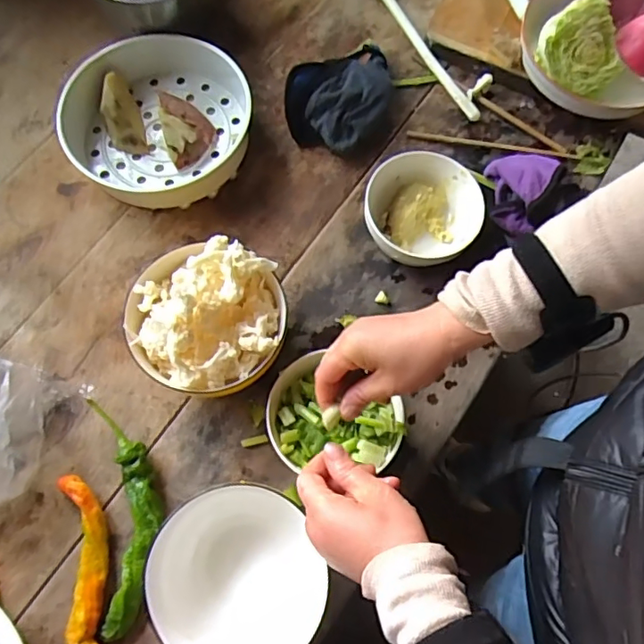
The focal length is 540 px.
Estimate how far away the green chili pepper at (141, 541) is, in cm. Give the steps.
Edges: (97, 402), (109, 643)
True span ~ 23.4 cm
Span in pixels = sqrt((109 - 97)**2 + (643 - 402)**2) = 241 px
Distance = focal length * true span / span in pixels = 540 * 23.4 / 241 = 52.4 cm
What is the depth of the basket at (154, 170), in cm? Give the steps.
Edges: (54, 120), (251, 120)
True span ~ 23.7 cm
Span in pixels = 251 - 54 = 197 px
Distance = focal length * true span / span in pixels = 540 * 23.7 / 197 = 65.0 cm
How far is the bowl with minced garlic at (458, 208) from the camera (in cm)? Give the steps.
Edges: (363, 208), (485, 208)
True span ~ 13.8 cm
Span in pixels = 485 - 363 = 122 px
Distance = focal length * true span / span in pixels = 540 * 13.8 / 122 = 61.1 cm
